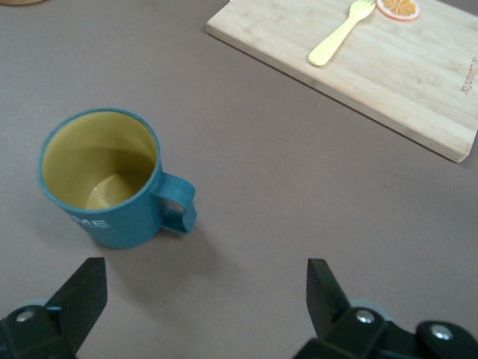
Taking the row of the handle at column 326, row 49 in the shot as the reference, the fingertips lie below it.
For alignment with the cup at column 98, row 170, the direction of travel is left.
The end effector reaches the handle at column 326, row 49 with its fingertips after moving 0.126 meters to the right, 0.156 meters up and 0.260 meters forward.
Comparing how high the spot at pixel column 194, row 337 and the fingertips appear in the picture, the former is lower.
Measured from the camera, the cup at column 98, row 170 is 0.306 meters away.
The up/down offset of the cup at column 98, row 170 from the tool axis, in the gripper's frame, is 0.030 meters up.
